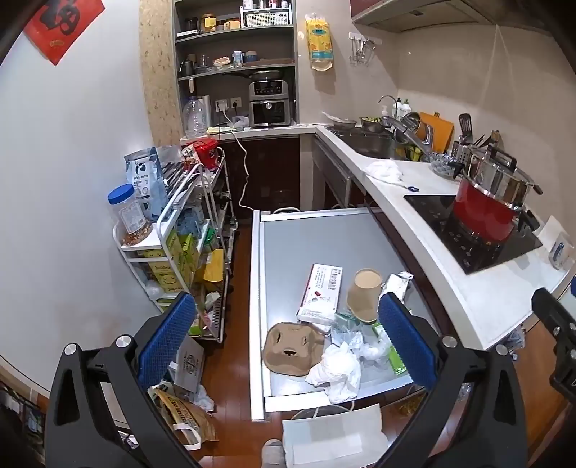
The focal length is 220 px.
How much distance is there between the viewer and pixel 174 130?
114.9 centimetres

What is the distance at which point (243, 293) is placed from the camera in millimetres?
1339

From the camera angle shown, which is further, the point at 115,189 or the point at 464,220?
the point at 115,189

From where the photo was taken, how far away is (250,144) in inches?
55.09

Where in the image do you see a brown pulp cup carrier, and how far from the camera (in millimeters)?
[291,349], 329 millimeters

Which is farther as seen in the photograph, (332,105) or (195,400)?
(332,105)

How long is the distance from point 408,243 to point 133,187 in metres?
0.753

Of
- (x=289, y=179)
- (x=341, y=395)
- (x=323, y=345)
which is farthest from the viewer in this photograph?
(x=289, y=179)

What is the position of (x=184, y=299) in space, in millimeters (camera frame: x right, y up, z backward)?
(-49, -31, -96)

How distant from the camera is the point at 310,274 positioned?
48.5 cm

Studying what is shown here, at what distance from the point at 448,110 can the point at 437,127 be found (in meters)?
0.127

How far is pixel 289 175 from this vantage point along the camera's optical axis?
5.240 ft

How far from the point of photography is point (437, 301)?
397mm

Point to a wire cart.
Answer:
(160, 239)

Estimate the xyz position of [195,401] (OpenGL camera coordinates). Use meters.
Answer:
(-0.427, -0.786, -0.760)

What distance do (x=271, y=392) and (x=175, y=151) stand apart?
0.895 meters

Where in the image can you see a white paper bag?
(331, 435)

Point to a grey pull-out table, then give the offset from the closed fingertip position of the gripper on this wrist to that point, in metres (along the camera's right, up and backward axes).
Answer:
(316, 237), offset (0.087, 0.027, -0.489)

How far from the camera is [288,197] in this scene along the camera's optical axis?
172.6 centimetres

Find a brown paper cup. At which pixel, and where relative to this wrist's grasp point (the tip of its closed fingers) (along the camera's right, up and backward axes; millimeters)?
[365, 293], offset (143, -69, -239)

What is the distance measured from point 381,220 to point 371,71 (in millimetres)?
1208

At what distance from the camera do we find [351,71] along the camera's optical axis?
111.8 centimetres
